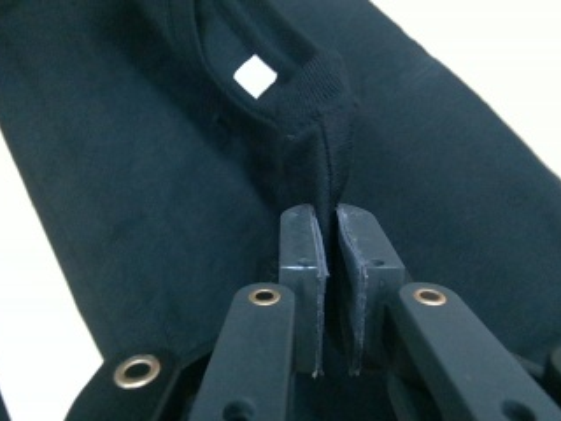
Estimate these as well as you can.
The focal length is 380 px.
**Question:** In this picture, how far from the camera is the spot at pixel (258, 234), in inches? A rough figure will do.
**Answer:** Close to 7 in.

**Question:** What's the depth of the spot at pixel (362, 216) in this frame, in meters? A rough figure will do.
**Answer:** 0.11 m or so.

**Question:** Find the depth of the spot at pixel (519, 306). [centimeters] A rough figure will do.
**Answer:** 18 cm from the camera.

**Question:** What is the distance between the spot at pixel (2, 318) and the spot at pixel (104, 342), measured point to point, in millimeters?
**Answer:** My estimate is 44 mm.

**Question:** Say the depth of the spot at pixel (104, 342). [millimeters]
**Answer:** Depth: 162 mm.

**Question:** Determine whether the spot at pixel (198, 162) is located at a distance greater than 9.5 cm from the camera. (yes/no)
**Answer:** Yes.

